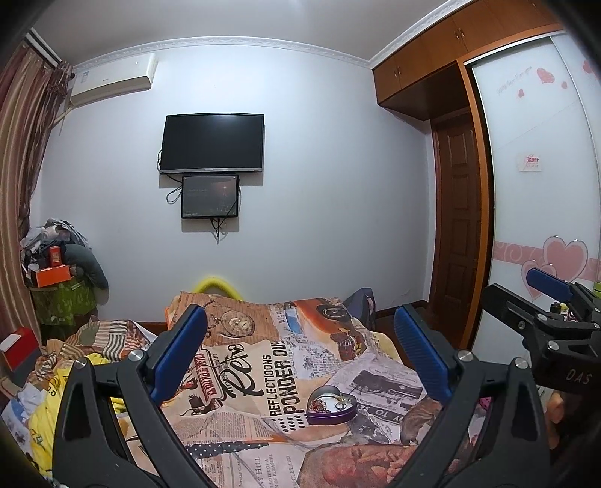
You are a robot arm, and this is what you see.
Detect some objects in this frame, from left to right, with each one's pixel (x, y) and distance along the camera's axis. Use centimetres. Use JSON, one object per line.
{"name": "black television", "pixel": [204, 142], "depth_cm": 135.9}
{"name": "small black monitor", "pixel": [204, 196], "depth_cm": 140.2}
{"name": "yellow curved tube", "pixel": [219, 283], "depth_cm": 154.5}
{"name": "brown wooden door", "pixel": [386, 76], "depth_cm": 158.9}
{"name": "yellow cloth", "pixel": [386, 344], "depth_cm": 73.0}
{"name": "brown wooden door", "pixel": [459, 204], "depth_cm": 174.7}

